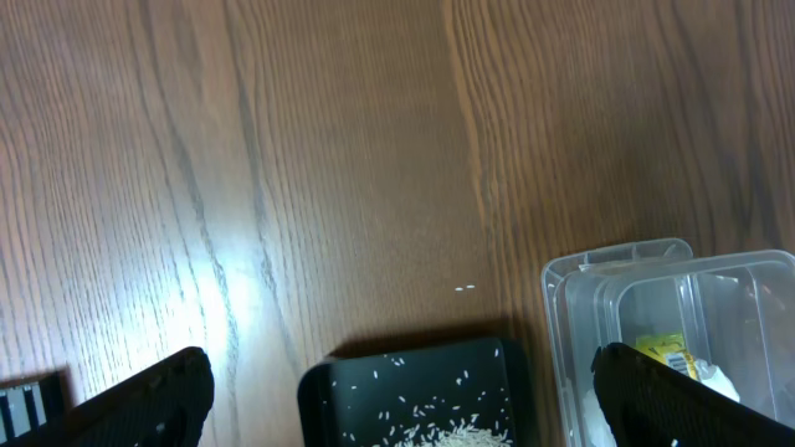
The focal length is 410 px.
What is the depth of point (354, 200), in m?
0.36
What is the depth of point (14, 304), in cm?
34.9
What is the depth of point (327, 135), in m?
0.36
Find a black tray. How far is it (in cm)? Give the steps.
Position in the image: (420, 374)
Opposite edges: (298, 392), (529, 392)
Span in the image = 529 − 298 = 231 px
Actual span ≈ 20.7 cm
Distance from the camera = focal length × actual span / span in the image = 410 × 20.7 / 231 = 36.7 cm
